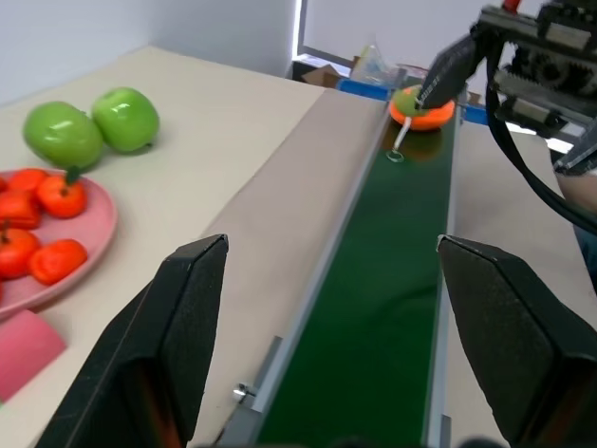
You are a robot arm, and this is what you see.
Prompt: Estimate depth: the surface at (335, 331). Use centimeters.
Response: about 23.7 cm

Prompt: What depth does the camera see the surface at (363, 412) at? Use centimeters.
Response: about 20.0 cm

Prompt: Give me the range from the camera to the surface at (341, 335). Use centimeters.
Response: about 23.5 cm

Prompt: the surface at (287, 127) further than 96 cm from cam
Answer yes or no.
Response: no

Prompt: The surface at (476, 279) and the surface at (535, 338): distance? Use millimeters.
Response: about 21 mm

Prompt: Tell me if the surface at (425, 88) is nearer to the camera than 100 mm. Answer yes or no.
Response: no

